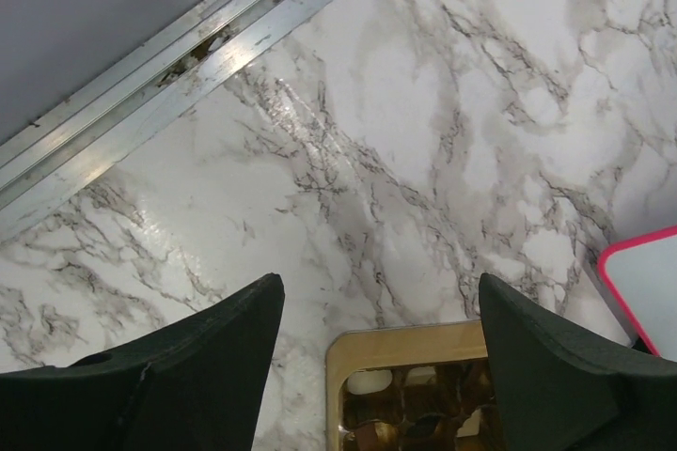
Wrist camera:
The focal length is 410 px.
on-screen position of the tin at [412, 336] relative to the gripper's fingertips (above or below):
below
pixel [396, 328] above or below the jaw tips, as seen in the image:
below
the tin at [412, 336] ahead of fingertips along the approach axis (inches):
2.2
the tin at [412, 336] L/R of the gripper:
right
